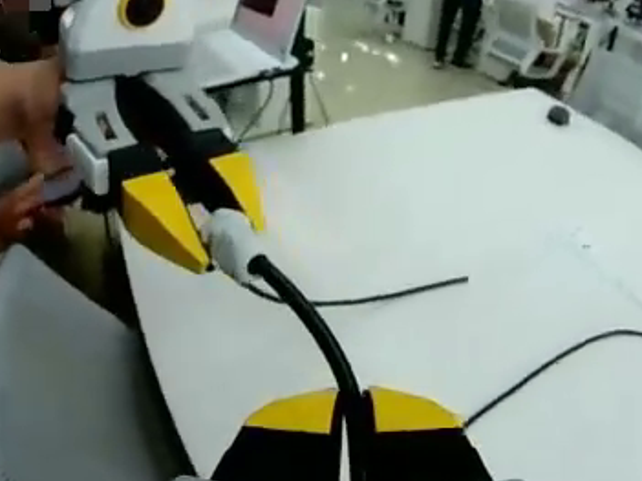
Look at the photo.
Give me the depth of the gland @ (227, 238). (Unit: mm)

around 152mm

please estimate depth for pixel (525, 247)
(Unit: mm)

around 505mm

How far does the gland @ (227, 238) sit from pixel (525, 247)? (Unit: mm)

around 485mm

What depth does the camera see pixel (443, 85) at? (Unit: mm)

around 2925mm

